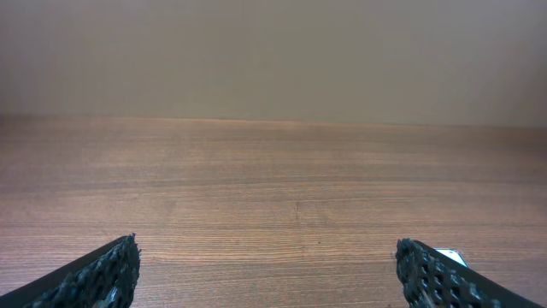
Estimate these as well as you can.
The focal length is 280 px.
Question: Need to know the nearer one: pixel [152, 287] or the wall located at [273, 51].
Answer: Pixel [152, 287].

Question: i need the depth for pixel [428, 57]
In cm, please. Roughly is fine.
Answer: 58 cm.

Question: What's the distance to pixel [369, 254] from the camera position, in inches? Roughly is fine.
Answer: 13 in.

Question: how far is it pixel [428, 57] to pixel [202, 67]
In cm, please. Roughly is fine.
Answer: 48 cm.

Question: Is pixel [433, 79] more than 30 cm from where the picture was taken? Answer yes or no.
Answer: Yes.

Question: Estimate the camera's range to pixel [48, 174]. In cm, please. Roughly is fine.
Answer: 41 cm.

